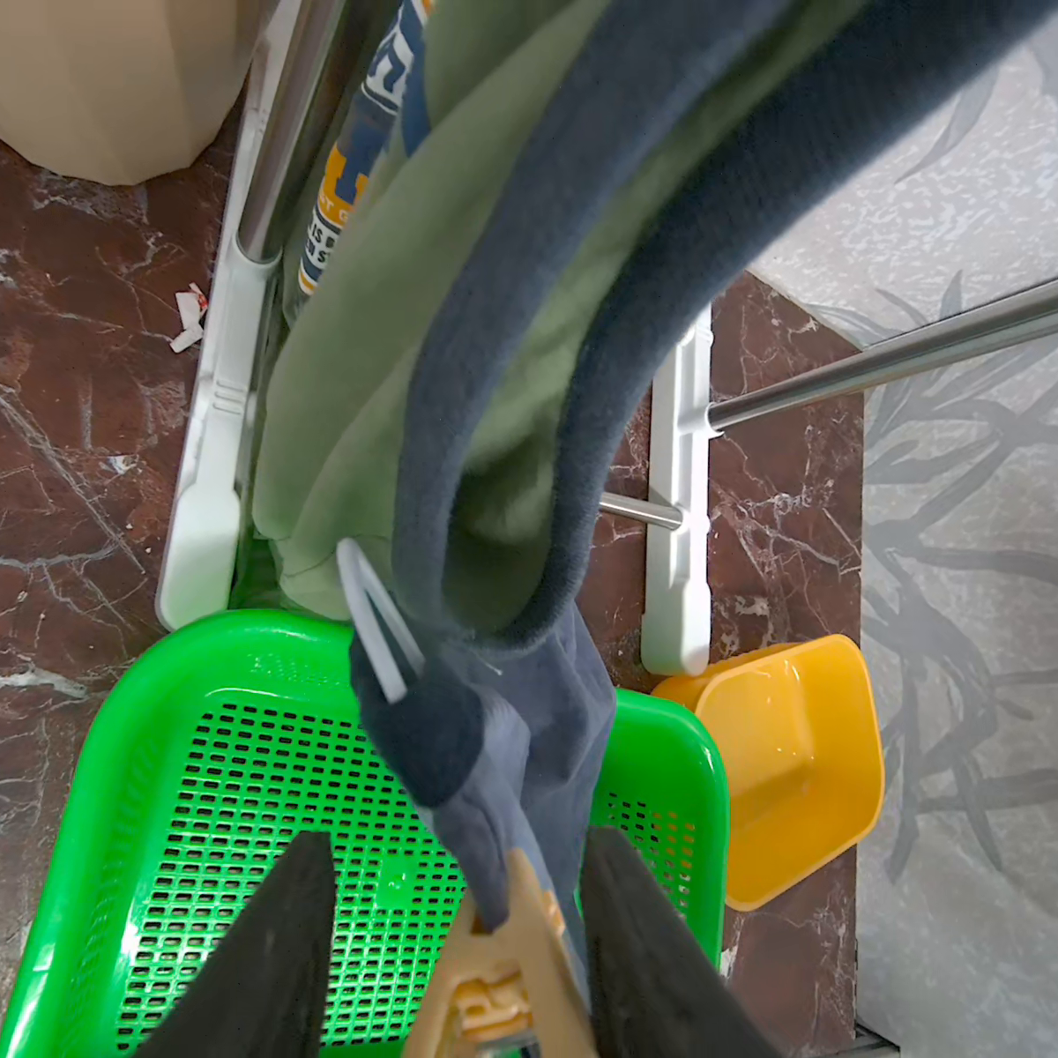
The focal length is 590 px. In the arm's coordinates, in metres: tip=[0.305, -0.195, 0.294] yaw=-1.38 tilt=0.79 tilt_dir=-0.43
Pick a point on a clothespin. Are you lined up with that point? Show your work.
Clothespin: pixel (499, 971)
Spot straight below the gripper: (457, 862)
Offset right in the picture ≈ 0.003 m
Offset up in the picture ≈ -0.013 m
Picture right, in the arm's axes = (cos(yaw), sin(yaw)) = (cos(-1.38), sin(-1.38)) = (0.190, -0.982)
Picture up, in the arm's axes = (-sin(yaw), cos(yaw)) = (0.982, 0.190)
Move = offset right · picture right + offset up · picture up = 0.003 · (0.190, -0.982) + (-0.013) · (0.982, 0.190) = (-0.012, -0.005) m
Target = tip + move = (0.305, -0.195) + (-0.012, -0.005) = (0.293, -0.200) m
Distance to move = √((-0.012)² + (-0.005)²) = 0.013 m
Lined up (within 0.02 m)? 0.013 < 0.02, so yes
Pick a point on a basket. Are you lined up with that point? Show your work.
Basket: pixel (109, 733)
Spot straight below the gripper: (457, 862)
Offset right in the picture ≈ -0.046 m
Offset up in the picture ≈ -0.003 m
Picture right, in the arm's axes = (cos(yaw), sin(yaw)) = (cos(-1.38), sin(-1.38)) = (0.190, -0.982)
Picture up, in the arm's axes = (-sin(yaw), cos(yaw)) = (0.982, 0.190)
Move = offset right · picture right + offset up · picture up = -0.046 · (0.190, -0.982) + (-0.003) · (0.982, 0.190) = (-0.012, 0.045) m
Target = tip + move = (0.305, -0.195) + (-0.012, 0.045) = (0.293, -0.150) m
Distance to move = √((-0.012)² + 0.045²) = 0.047 m
Lined up (within 0.02 m)? 0.047 ≥ 0.02, so no
